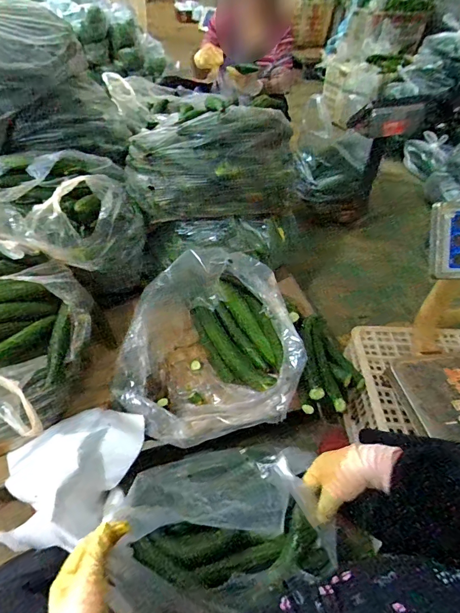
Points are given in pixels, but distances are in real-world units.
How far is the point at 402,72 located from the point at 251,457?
92.27 inches

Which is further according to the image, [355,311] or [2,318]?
[355,311]

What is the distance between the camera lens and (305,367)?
2.723ft

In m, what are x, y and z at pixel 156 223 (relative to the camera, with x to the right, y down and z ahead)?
(-0.204, -0.229, 1.029)

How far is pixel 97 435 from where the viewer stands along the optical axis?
75.3cm

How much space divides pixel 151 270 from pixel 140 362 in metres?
0.285

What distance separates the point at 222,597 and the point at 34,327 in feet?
1.815

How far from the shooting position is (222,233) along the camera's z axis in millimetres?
1019

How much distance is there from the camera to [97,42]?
2.271 meters

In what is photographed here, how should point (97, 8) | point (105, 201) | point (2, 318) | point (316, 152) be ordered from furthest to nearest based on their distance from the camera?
point (97, 8) → point (316, 152) → point (105, 201) → point (2, 318)

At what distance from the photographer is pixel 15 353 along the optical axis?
66.8cm

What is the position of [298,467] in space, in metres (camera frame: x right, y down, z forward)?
(0.129, 0.302, 0.698)

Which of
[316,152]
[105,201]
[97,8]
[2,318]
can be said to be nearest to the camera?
[2,318]

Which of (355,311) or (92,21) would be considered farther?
(92,21)

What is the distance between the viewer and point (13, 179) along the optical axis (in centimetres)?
89.0

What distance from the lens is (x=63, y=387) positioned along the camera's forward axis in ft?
2.678

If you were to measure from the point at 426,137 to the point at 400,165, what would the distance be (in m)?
0.325

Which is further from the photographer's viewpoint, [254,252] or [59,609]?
[254,252]

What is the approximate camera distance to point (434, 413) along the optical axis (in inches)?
30.38

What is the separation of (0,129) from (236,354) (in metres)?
0.800

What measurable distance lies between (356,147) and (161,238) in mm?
890

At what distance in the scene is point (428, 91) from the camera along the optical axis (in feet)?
6.574

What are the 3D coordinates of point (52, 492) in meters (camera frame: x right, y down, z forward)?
(-0.319, 0.334, 0.668)
